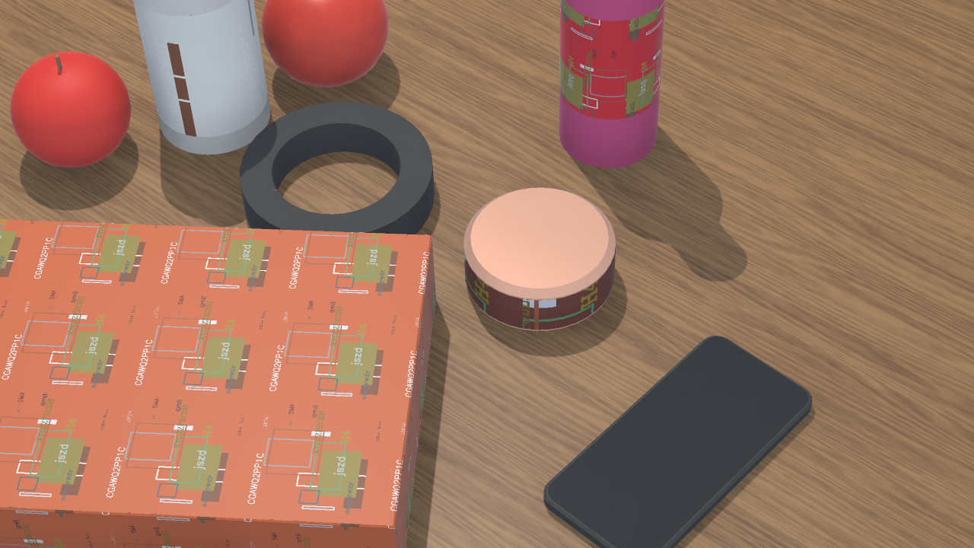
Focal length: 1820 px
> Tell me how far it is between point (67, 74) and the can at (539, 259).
About 30.4 centimetres
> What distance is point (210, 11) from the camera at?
About 103.8 centimetres
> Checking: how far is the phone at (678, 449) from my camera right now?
About 95.0 centimetres
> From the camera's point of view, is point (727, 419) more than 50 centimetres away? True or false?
True
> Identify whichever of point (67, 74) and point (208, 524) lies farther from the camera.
Point (67, 74)
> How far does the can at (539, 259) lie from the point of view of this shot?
About 100.6 centimetres
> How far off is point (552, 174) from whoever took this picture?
About 109.9 centimetres
